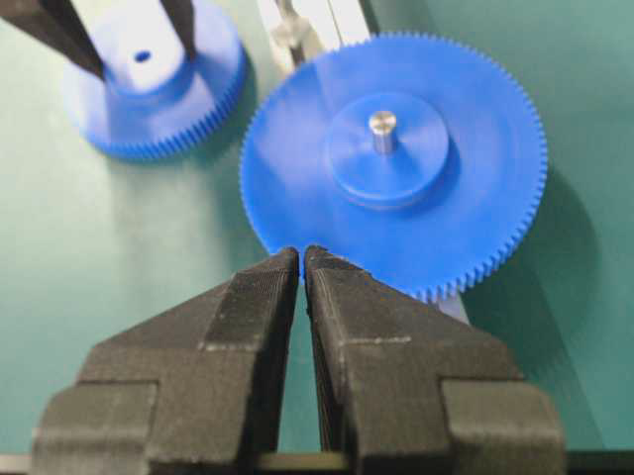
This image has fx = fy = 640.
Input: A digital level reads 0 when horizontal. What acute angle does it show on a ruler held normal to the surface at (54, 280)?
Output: 90°.
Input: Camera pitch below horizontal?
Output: 64°.
